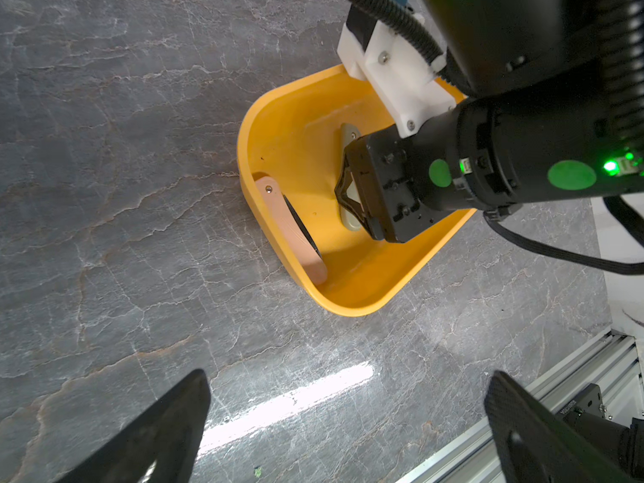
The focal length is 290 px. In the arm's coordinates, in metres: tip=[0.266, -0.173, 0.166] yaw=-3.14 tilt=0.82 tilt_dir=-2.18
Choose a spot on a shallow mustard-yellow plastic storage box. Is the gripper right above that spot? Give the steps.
Shallow mustard-yellow plastic storage box: pixel (290, 148)
Spot straight below the gripper: (238, 324)
Error right in the picture: about 0.035 m
Error up in the picture: about 0.144 m
Picture right, in the arm's axes = (cos(yaw), sin(yaw)) = (cos(-3.14), sin(-3.14)) = (-1.000, -0.002)
Picture up, in the arm's axes = (-sin(yaw), cos(yaw)) = (0.002, -1.000)
Move = error right * picture right + error up * picture up = 0.035 * (-1.000, -0.002) + 0.144 * (0.002, -1.000) = (-0.035, -0.144) m
New position = tip + move = (0.266, -0.173) + (-0.035, -0.144) = (0.231, -0.317) m
Distance to move = sqrt((-0.035)^2 + (-0.144)^2) = 0.148 m
Lined up (within 0.02 m)? 0.148 >= 0.02, so no
